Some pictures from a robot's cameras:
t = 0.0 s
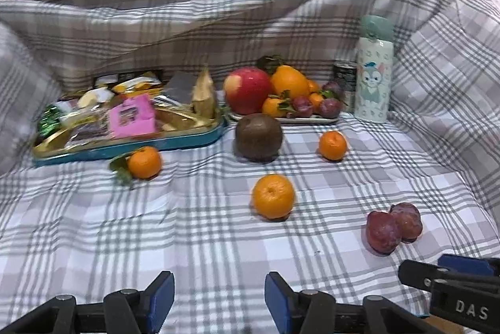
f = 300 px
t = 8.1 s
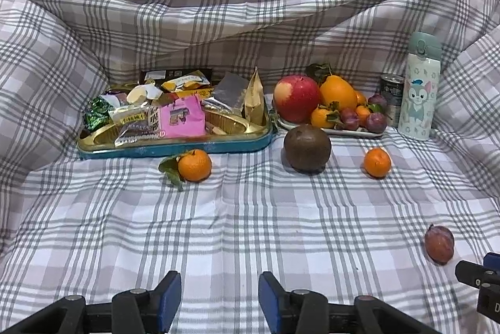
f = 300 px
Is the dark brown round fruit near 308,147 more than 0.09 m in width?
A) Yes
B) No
B) No
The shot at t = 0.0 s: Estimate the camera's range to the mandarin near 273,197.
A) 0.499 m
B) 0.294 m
B) 0.294 m
